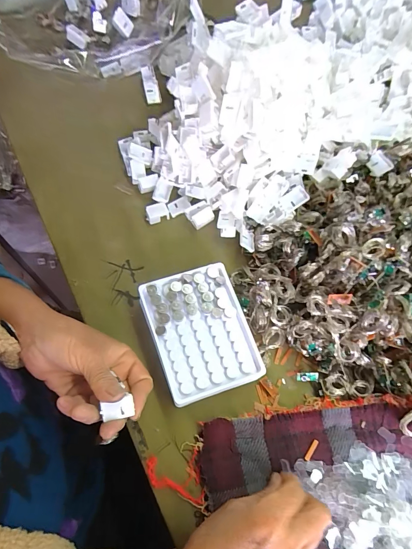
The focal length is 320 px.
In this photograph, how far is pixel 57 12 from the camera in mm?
568

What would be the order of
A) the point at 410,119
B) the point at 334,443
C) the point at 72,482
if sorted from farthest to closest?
the point at 410,119
the point at 72,482
the point at 334,443

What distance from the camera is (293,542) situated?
192 mm

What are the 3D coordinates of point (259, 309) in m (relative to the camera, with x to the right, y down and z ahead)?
(0.056, 0.044, 0.340)

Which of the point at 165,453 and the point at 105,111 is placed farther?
the point at 105,111

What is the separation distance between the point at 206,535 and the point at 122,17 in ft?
2.148

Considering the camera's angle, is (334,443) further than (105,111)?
No

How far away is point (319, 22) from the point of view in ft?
1.894

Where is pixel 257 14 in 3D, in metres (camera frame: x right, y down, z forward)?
(0.053, -0.258, 0.421)

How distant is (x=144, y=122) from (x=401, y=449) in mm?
492

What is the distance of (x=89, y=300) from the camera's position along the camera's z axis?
0.362 m

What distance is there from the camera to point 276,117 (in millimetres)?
374

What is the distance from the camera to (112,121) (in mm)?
491

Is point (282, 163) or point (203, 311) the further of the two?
point (282, 163)

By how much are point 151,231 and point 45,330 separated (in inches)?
7.39

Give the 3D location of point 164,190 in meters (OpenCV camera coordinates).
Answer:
(-0.051, -0.088, 0.419)

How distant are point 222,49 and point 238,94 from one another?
5.6cm

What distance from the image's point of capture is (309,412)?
297 mm

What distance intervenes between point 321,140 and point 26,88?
1.362ft

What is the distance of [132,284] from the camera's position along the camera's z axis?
1.227 ft

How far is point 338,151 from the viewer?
0.412 metres

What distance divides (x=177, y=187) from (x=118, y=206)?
77 millimetres

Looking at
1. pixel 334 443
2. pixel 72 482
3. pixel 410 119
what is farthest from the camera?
pixel 410 119
